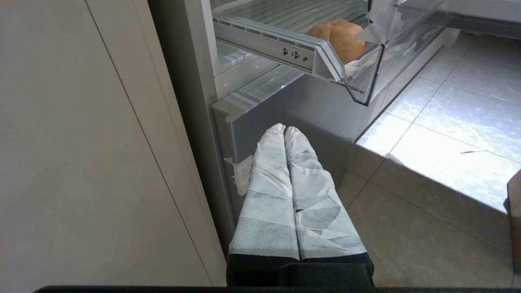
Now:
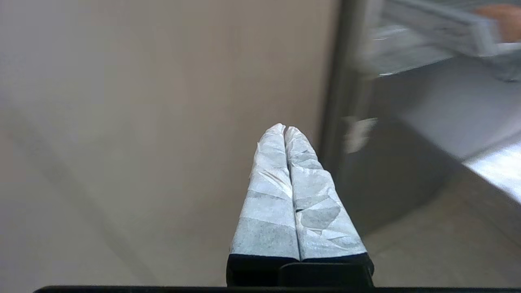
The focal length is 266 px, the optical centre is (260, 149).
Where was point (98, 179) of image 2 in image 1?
out of view
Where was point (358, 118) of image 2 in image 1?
[235, 158]
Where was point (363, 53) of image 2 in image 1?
[217, 88]
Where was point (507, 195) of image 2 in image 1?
[395, 162]
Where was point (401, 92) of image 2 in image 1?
[272, 117]
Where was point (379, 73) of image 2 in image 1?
[239, 109]
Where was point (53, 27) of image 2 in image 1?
out of view
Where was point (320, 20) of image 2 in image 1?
[145, 66]
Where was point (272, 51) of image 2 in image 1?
[88, 120]
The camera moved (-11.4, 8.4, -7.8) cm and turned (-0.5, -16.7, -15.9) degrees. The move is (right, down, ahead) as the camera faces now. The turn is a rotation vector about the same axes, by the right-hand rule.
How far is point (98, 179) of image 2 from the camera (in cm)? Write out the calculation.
In image 1: out of view, so can't triangulate
Depth by eye ≈ 46.6 cm
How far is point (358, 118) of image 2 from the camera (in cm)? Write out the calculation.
In image 1: (235, 158)
Lens distortion: small
With the camera's turn undone = (235, 158) rotated by (0.5, 16.7, 15.9) degrees = (311, 159)
Disparity in x = 311 − 358 = -47 px
Pixels from centre = 311 − 260 = 51 px
Depth = (focal length × move right − pixels from centre × move ahead) ÷ disparity = (266 × (-11.4) − 51 × (-7.8)) ÷ (-47) = (-3032.4 − (-397.8)) ÷ (-47) = -2634.6 ÷ (-47) = 56.1 cm
